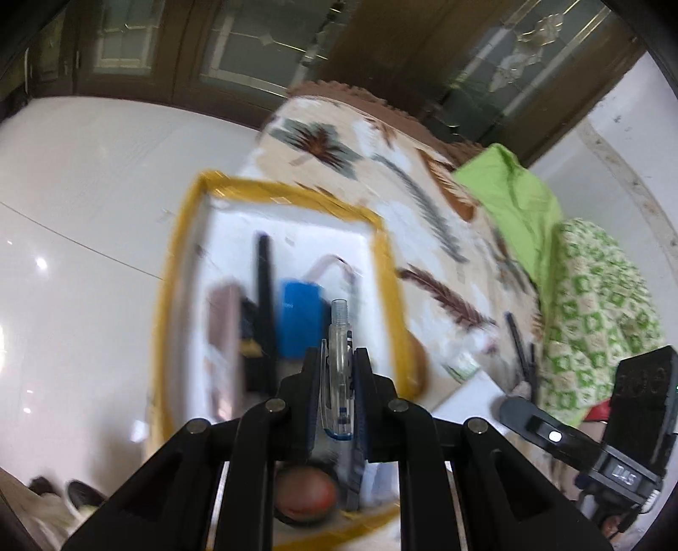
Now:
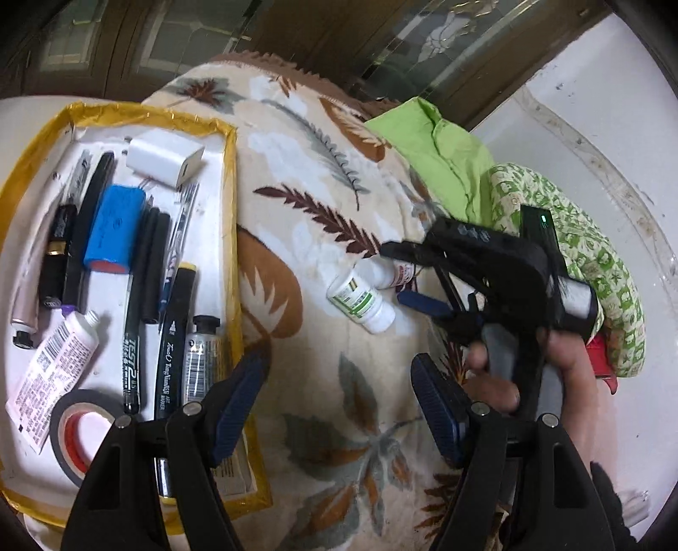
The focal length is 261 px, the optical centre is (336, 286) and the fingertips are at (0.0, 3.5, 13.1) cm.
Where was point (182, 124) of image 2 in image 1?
[331, 208]
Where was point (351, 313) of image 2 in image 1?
[460, 379]
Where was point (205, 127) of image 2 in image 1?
[352, 213]
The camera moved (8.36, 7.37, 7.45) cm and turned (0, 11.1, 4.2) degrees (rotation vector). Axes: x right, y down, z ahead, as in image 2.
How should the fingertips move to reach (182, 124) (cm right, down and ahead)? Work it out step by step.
Match in image 1: (331, 208)
Lens distortion: too large to triangulate
Depth ≈ 17.2 cm
Right of the camera ≈ -13.9 cm
Down from the camera ≈ -14.6 cm
From the fingertips = (right, down, depth) - fingertips = (-13.9, -14.6, 17.2) - (0.0, 3.5, 13.1) = (-13.9, -18.1, 4.1) cm
Would the fingertips close on that exact spot? no
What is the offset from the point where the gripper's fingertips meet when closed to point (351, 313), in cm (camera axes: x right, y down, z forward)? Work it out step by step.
Match in image 1: (460, 379)
Lens distortion: too large to triangulate
Depth ≈ 22.0 cm
Right of the camera = (x - centre x) · depth / focal length = (351 - 336) · 22.0 / 261 = 1.3 cm
Down from the camera = (y - centre y) · depth / focal length = (313 - 286) · 22.0 / 261 = 2.3 cm
From the fingertips = (right, down, depth) - fingertips = (1.3, 2.3, 22.0) - (0.0, 3.5, 13.1) = (1.3, -1.2, 8.9) cm
Would the fingertips close on that exact spot? no
